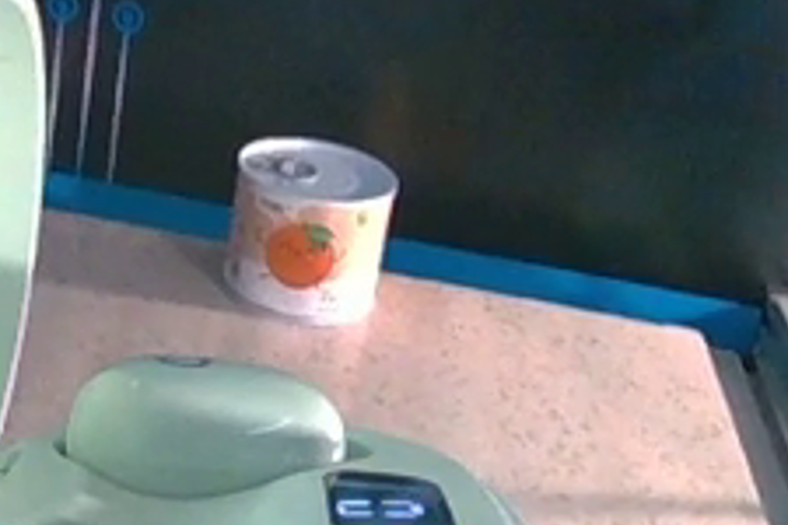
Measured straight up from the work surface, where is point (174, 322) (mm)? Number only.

0

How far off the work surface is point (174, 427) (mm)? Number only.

240

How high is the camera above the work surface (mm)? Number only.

292

